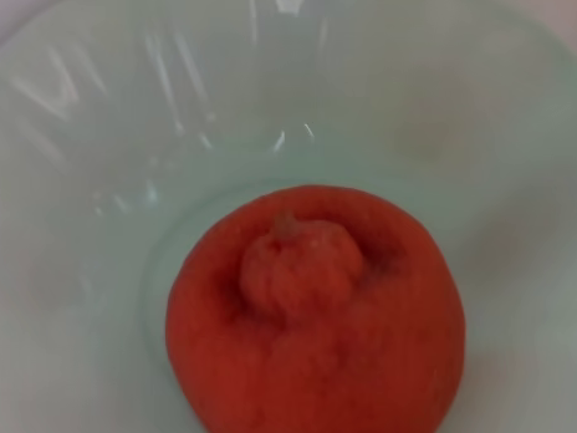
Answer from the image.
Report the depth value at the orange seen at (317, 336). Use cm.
18.3 centimeters
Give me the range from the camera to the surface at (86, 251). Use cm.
26.3 centimeters
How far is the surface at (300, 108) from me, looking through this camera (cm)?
28.7 centimeters
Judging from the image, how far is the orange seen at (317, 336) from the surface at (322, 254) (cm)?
2.0 centimeters
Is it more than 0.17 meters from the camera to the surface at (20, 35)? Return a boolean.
True
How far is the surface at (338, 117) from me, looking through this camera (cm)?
28.4 centimeters
